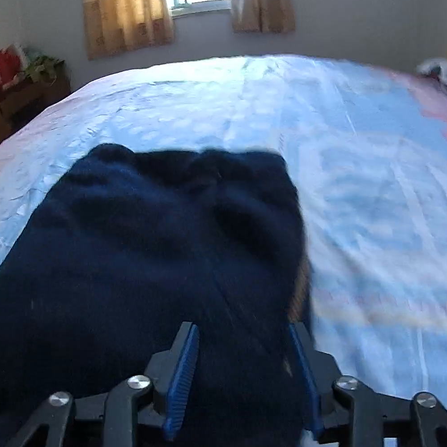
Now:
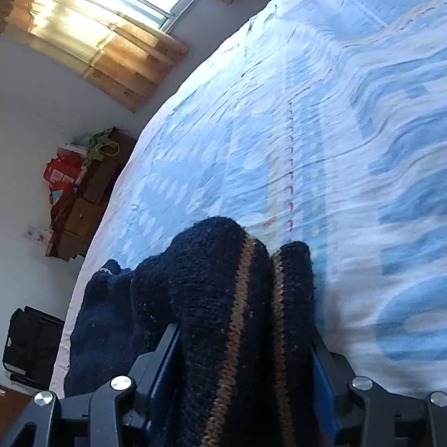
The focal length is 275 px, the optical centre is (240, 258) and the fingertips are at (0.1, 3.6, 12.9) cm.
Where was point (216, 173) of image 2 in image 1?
[216, 143]
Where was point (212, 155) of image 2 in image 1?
[210, 131]
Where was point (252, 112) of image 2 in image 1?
[250, 125]
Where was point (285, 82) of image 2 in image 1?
[280, 122]
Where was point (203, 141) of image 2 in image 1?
[196, 119]
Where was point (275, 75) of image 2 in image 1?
[272, 114]
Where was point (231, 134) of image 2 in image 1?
[228, 127]
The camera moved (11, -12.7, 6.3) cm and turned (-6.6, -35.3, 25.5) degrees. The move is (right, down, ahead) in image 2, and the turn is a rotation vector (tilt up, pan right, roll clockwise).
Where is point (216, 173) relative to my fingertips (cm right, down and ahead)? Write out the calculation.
Same point in image 1: (216, 143)
Lens distortion: small
Without the rotation = (216, 143) rotated by (6.6, 35.3, -25.5) degrees = (330, 76)
Parallax in x = 330 − 216 = 114 px
Pixels from centre = 330 − 240 = 90 px
Depth = (focal length × move right − pixels from centre × move ahead) ÷ parallax = (275 × 11 − 90 × 6.3) ÷ 114 = (3025 − 567) ÷ 114 = 2458 ÷ 114 = 21.6 cm
Right of the camera ≈ -2.0 cm
Down from the camera ≈ -6.9 cm
Offset = (right, down, depth) − fingertips = (-2.0, -6.9, 21.6) − (0.1, 3.6, 12.9) = (-2.1, -10.5, 8.7) cm
Between the fingers? no
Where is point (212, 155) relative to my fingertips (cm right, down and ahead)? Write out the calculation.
Same point in image 1: (210, 131)
Lens distortion: too large to triangulate
Estimated depth ≈ 25.2 cm
Right of the camera ≈ -2.8 cm
Down from the camera ≈ -10.0 cm
Offset = (right, down, depth) − fingertips = (-2.8, -10.0, 25.2) − (0.1, 3.6, 12.9) = (-2.9, -13.6, 12.3) cm
Between the fingers? no
